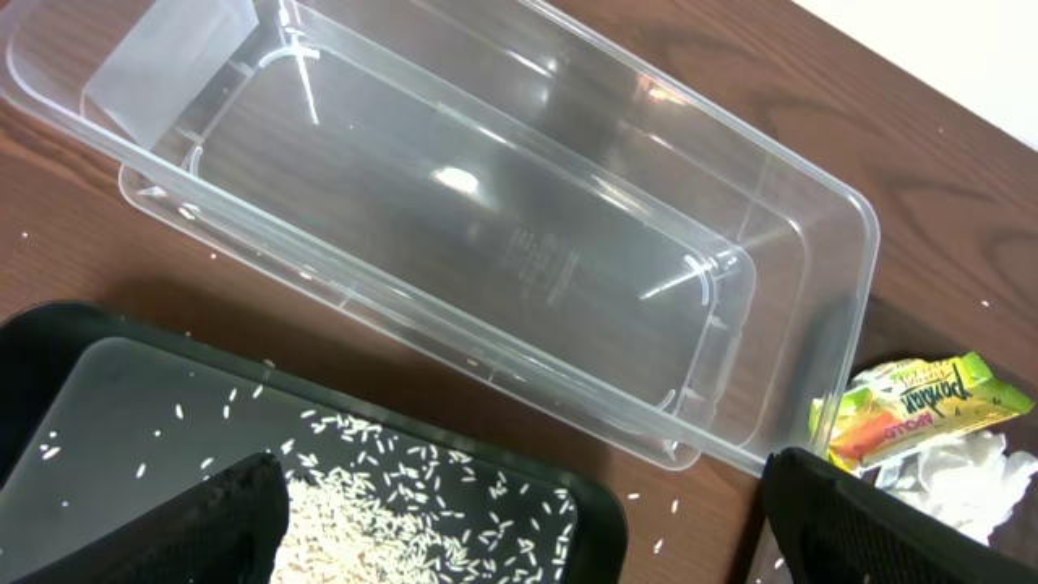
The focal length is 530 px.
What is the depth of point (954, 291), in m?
0.363
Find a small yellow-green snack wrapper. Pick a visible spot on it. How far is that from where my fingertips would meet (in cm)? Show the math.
Where the fingertips would meet: at (518, 480), depth ≈ 9.5 cm
Small yellow-green snack wrapper: at (917, 403), depth ≈ 32.0 cm
Forward = object depth − fingertip depth = 32.0 − 9.5 = 22.5 cm
Right of the fingertips ≈ 24.3 cm
Down from the fingertips ≈ 3.3 cm
Distance = √(forward² + right² + down²) = √(22.5² + 24.3² + 3.3²) = 33.3 cm
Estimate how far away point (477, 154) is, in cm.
29.8
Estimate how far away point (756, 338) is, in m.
0.319
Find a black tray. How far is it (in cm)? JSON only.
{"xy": [49, 334], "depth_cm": 21.8}
